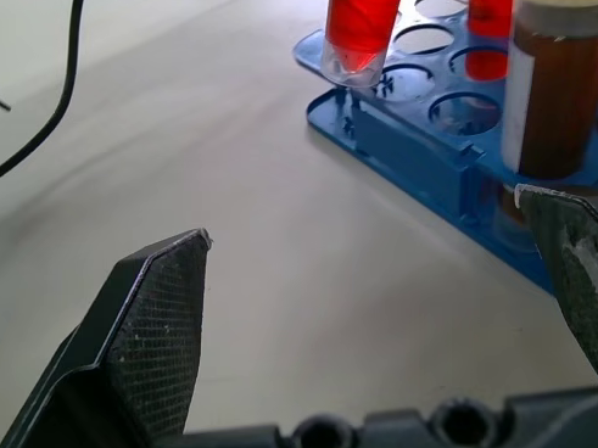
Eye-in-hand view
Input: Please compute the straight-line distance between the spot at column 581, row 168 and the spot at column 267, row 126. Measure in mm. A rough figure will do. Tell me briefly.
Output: Close to 166 mm.
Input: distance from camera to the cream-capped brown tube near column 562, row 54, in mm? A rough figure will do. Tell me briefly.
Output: 129 mm.
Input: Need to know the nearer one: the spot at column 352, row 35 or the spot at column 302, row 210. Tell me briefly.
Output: That's the spot at column 352, row 35.
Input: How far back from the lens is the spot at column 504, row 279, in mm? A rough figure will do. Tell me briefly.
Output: Estimated at 189 mm.
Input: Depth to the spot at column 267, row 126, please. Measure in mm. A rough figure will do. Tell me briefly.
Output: Its depth is about 276 mm.
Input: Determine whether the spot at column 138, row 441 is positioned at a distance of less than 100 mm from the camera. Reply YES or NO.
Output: YES
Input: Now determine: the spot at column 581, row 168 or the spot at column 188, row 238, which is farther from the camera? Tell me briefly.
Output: The spot at column 581, row 168 is further.
